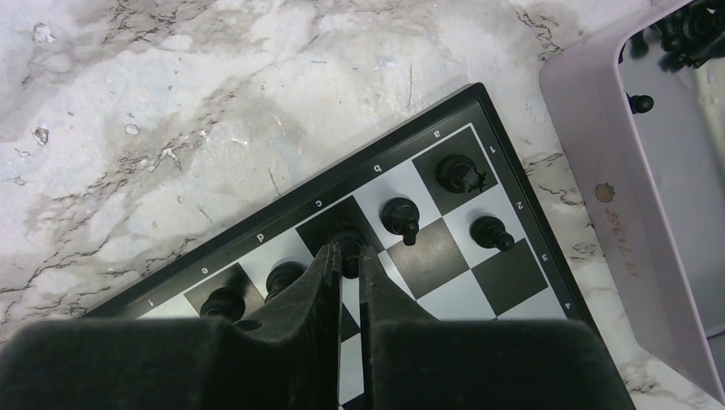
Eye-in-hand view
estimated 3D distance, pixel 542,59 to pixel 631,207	8.3 cm
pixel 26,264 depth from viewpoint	18.5 cm
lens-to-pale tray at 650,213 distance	15.8 cm
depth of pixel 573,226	20.4 cm
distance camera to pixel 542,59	18.4 cm
